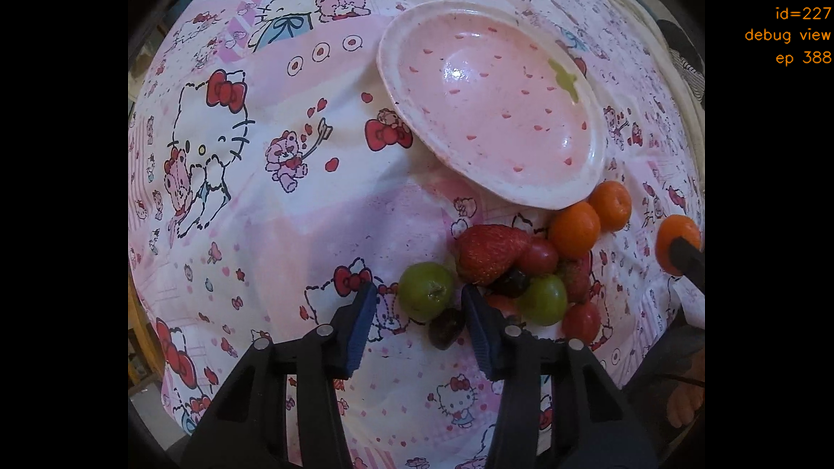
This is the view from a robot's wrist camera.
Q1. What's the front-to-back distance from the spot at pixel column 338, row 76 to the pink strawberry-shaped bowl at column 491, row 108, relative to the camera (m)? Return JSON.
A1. {"value_m": 0.029}

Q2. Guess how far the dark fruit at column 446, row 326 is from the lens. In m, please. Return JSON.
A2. {"value_m": 0.111}

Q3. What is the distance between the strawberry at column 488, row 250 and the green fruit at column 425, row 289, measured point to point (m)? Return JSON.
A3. {"value_m": 0.037}

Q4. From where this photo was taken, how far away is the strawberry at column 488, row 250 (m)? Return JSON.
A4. {"value_m": 0.110}

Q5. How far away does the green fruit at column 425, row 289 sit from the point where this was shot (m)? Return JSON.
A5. {"value_m": 0.108}

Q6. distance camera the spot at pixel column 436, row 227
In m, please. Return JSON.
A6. {"value_m": 0.129}

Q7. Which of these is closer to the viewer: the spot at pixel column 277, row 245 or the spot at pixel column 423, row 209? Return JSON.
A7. {"value": "spot at pixel column 277, row 245"}

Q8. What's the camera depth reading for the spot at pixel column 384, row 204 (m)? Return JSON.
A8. {"value_m": 0.116}

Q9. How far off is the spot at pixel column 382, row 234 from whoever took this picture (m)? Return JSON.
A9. {"value_m": 0.119}

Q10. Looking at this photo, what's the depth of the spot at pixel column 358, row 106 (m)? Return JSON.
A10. {"value_m": 0.117}

